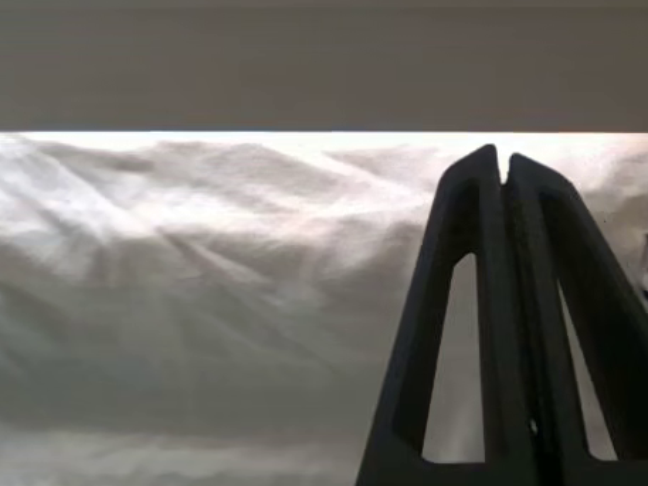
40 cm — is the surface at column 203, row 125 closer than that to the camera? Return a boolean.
false

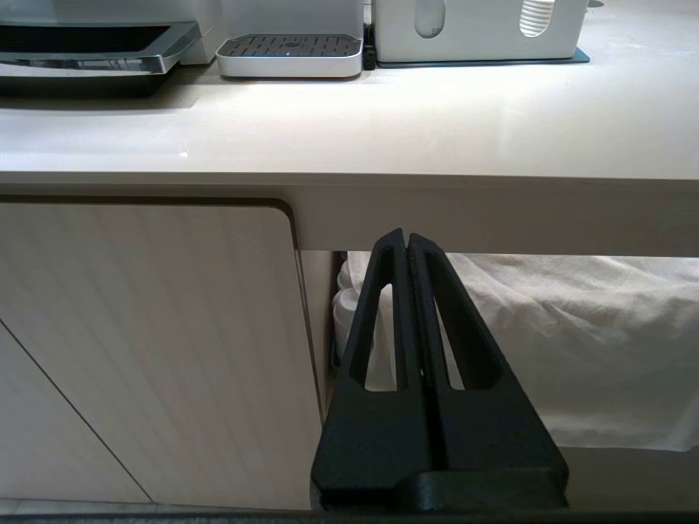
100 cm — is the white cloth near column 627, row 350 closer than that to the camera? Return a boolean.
true

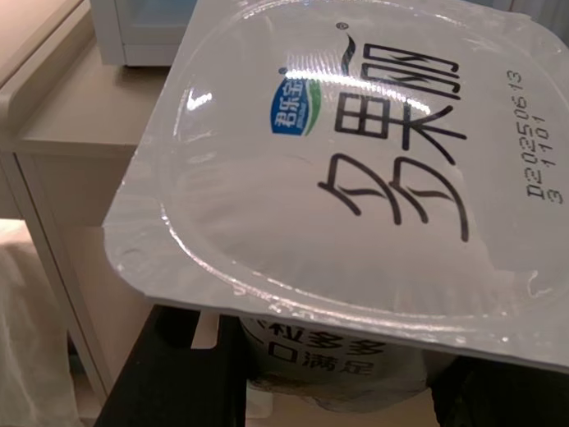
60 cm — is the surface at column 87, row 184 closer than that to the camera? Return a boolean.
true

